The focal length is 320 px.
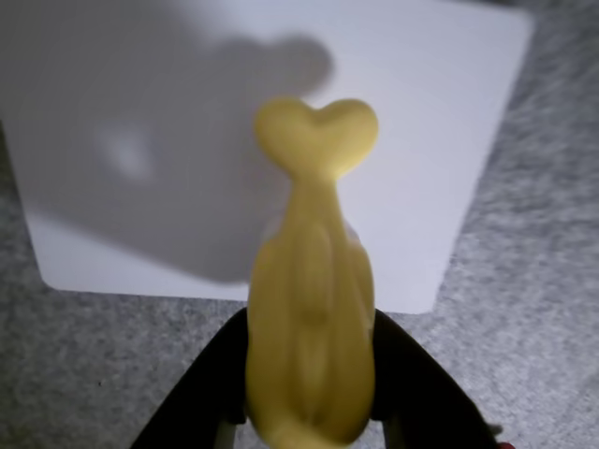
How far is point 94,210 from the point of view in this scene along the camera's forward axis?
6.50 inches

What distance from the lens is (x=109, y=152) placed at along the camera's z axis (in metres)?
0.150

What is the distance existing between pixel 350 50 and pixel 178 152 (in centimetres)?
8.6

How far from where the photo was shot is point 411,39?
12.8cm

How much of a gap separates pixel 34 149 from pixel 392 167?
167 millimetres

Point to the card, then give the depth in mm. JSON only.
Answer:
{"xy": [422, 140], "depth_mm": 148}

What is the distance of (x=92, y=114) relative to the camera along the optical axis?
0.141 meters

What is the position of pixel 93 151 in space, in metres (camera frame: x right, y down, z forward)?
(-0.094, -0.036, 0.150)

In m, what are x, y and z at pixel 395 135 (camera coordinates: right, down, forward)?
(0.044, -0.042, 0.147)

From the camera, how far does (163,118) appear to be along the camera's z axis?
0.142 m

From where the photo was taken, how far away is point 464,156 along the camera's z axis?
5.97 inches

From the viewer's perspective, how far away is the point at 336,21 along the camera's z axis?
4.91 inches

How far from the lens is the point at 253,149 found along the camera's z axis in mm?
149

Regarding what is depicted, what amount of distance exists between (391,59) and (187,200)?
112mm

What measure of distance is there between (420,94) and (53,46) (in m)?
0.151

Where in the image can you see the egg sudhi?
(311, 326)
